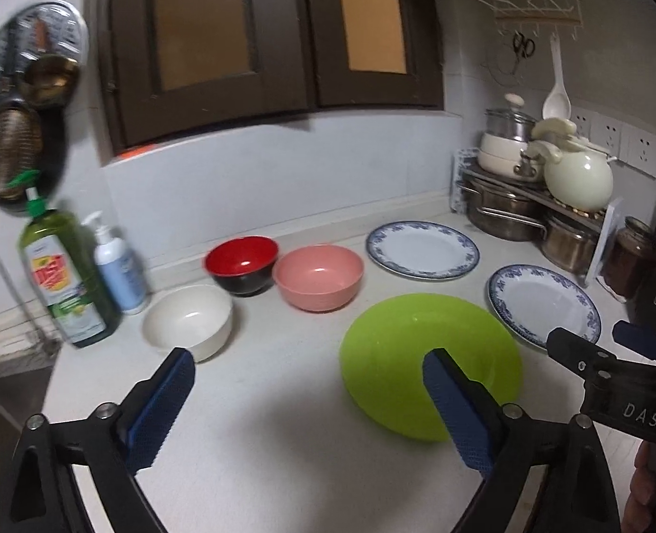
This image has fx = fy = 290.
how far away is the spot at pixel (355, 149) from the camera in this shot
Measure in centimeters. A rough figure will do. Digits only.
52
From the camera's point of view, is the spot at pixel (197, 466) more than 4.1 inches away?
yes
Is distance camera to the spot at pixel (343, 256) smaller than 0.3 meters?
no
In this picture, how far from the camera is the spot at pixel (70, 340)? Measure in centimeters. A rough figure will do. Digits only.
32
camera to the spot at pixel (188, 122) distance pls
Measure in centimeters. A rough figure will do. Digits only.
39
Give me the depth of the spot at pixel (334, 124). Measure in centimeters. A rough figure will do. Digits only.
48
